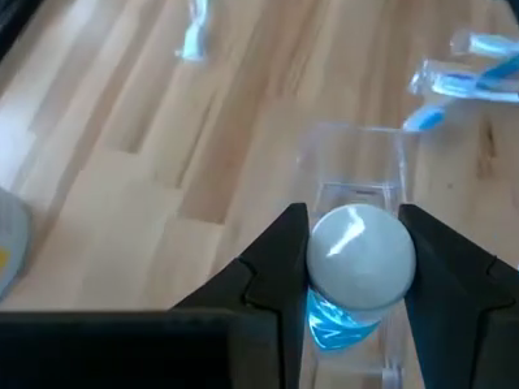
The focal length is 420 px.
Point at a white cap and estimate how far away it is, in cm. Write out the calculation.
Pixel: (359, 247)
Edges: (361, 204), (361, 310)
Size in the image = 310 - 204 = 106 px
Actual size ≈ 2.1 cm
Depth = focal length · actual size / size in the image = 420 · 2.1 / 106 = 8.3 cm
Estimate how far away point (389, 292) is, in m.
0.083
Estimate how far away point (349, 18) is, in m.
0.390
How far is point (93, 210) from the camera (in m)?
0.325
